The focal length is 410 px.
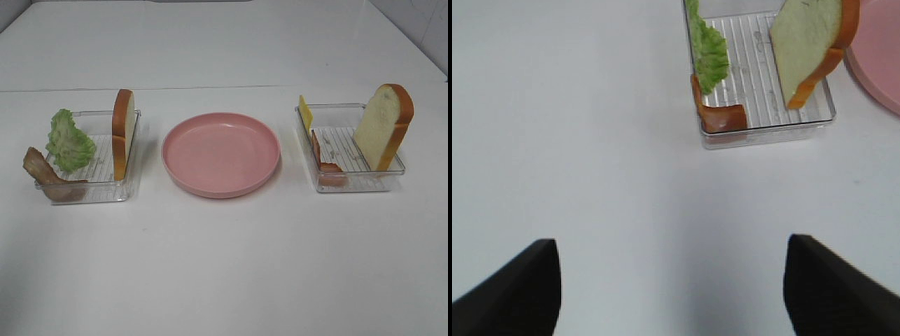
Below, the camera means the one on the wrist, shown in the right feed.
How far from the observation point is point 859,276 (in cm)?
9.5

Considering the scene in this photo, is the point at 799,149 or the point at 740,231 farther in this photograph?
the point at 799,149

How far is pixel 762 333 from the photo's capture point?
37.9 centimetres

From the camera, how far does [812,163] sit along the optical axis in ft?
1.431

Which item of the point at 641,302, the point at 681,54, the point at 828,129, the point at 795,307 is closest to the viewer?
the point at 795,307

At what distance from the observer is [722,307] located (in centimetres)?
38.6

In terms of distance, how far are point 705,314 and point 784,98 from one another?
0.244 m

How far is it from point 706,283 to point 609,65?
26.5cm

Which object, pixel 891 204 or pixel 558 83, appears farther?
pixel 558 83

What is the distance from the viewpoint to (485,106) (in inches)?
17.88

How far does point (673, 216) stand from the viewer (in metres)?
0.414

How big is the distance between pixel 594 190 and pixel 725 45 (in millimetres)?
230

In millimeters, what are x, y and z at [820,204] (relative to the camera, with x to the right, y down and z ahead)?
(146, 37, 421)

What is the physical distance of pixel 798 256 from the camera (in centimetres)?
11.0

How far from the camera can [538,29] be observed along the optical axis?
49.4cm

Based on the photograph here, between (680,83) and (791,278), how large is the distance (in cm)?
37.6

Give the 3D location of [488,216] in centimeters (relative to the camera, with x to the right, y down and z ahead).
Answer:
(-18.6, 4.9, 41.1)

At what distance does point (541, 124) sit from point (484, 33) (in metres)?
0.147

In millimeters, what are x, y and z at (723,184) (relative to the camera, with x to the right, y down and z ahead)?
(49, 17, 427)

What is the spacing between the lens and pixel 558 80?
0.468 meters

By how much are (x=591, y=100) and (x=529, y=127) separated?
2.87 inches

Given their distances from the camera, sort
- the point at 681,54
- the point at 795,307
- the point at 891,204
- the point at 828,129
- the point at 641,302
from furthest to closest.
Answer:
1. the point at 681,54
2. the point at 828,129
3. the point at 891,204
4. the point at 641,302
5. the point at 795,307

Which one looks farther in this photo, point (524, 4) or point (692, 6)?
point (524, 4)
